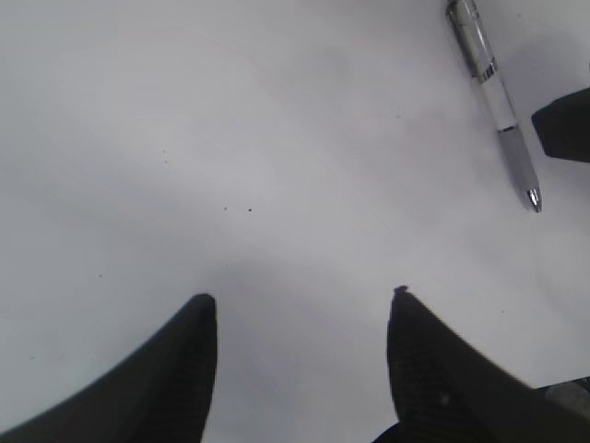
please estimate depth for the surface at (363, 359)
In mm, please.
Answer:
243 mm
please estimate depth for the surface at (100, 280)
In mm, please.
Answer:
215 mm
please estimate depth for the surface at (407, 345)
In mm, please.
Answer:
103 mm
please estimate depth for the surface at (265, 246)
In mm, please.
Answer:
230 mm
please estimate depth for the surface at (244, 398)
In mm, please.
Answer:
231 mm
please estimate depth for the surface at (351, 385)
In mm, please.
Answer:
242 mm
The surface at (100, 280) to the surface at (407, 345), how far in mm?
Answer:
162 mm
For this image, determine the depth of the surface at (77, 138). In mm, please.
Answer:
211 mm
